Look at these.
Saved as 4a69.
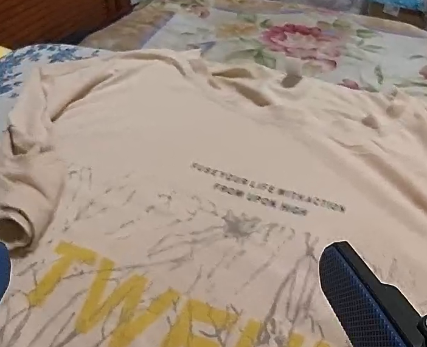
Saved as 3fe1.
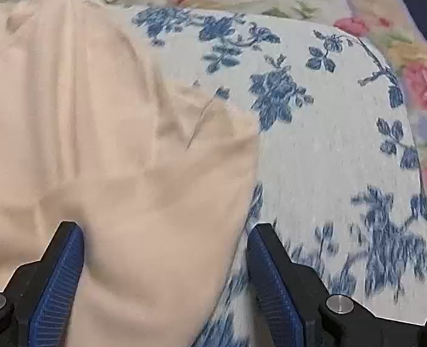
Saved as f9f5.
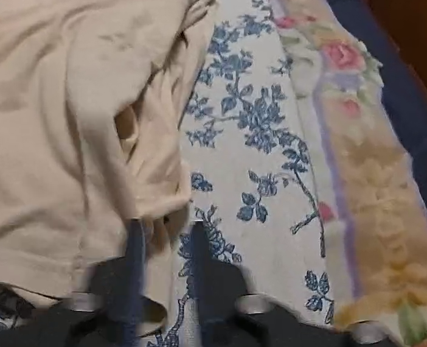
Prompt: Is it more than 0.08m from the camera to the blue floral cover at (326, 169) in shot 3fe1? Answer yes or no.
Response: yes

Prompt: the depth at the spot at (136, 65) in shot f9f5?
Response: 0.242m

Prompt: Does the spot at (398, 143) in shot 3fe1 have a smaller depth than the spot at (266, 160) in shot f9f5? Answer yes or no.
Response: yes

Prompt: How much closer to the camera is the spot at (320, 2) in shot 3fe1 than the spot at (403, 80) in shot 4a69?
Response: 0.201m

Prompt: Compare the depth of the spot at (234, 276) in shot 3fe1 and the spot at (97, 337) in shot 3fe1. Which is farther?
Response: the spot at (234, 276) in shot 3fe1

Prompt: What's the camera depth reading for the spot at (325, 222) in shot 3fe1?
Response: 0.140m

